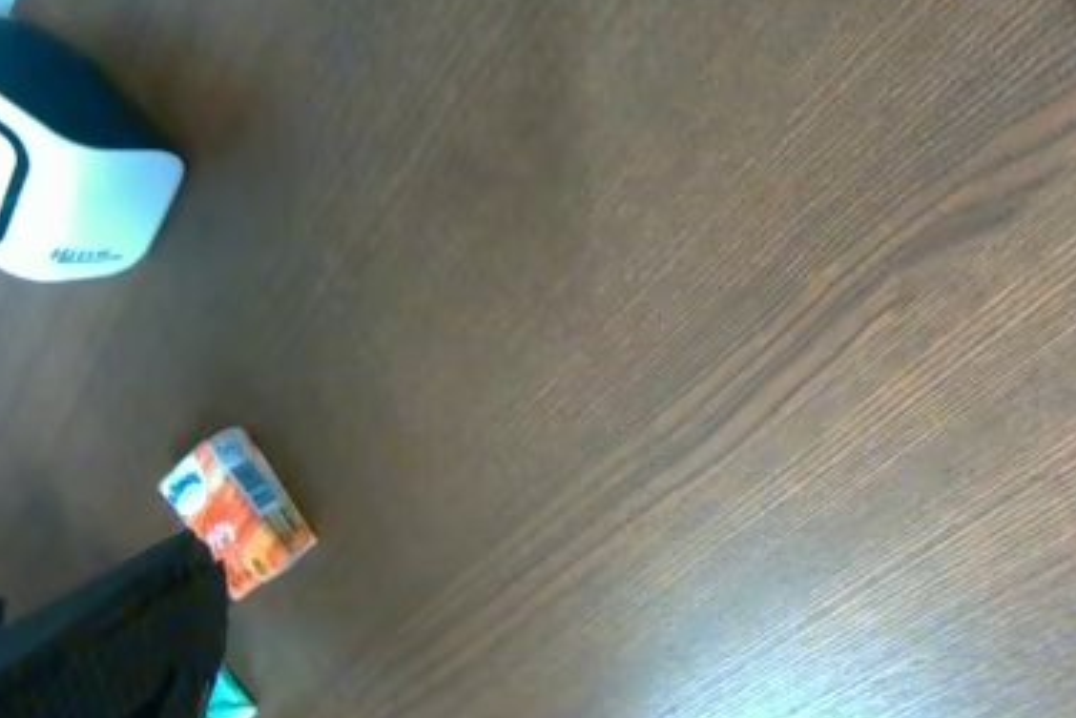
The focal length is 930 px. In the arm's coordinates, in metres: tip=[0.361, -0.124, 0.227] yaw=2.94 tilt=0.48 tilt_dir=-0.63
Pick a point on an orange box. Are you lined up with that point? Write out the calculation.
Orange box: pixel (224, 493)
Where the gripper would land: (975, 207)
Error right in the picture ≈ -0.341 m
Error up in the picture ≈ -0.170 m
Picture right, in the arm's axes = (cos(yaw), sin(yaw)) = (cos(2.94), sin(2.94)) = (-0.980, 0.200)
Picture up, in the arm's axes = (-sin(yaw), cos(yaw)) = (-0.200, -0.980)
Move = error right · picture right + error up · picture up = -0.341 · (-0.980, 0.200) + (-0.170) · (-0.200, -0.980) = (0.368, 0.098) m
New position = tip + move = (0.361, -0.124) + (0.368, 0.098) = (0.729, -0.026) m
Length of the move = √(0.368² + 0.098²) = 0.381 m
Lined up (within 0.02 m)? 0.381 ≥ 0.02, so no
